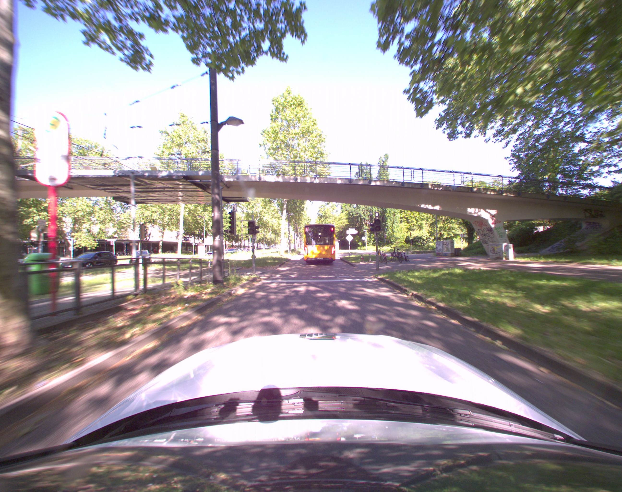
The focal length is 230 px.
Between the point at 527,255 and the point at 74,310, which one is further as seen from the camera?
the point at 527,255

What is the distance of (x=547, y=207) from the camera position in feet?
55.0

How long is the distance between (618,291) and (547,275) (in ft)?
8.68

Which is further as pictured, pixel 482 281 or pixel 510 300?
pixel 482 281

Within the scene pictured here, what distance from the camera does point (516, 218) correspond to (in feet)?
54.2

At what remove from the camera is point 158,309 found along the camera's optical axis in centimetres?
504

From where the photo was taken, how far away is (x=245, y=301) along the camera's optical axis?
663 centimetres

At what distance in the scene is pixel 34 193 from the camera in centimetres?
1399

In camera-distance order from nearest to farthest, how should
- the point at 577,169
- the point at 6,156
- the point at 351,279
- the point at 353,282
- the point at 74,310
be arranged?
the point at 6,156, the point at 74,310, the point at 353,282, the point at 351,279, the point at 577,169

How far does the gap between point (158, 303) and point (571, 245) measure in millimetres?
22038

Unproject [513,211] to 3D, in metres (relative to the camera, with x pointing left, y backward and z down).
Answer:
(-14.10, -16.54, -2.30)

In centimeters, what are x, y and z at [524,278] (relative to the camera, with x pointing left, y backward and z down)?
(-664, -739, 105)

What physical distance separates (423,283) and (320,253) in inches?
418

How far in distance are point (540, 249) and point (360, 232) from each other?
140 ft

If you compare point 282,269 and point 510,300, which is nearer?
point 510,300

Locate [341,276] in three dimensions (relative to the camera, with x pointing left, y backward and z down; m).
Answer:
(-1.33, -11.84, 1.59)

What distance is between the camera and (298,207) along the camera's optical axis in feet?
141

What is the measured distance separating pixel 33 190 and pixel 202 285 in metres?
14.7

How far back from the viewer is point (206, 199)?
17.0 m

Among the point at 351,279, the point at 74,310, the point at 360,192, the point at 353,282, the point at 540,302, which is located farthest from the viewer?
the point at 360,192

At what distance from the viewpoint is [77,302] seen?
4202mm

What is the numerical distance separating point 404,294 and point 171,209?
5090 cm

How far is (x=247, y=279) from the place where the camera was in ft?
32.0
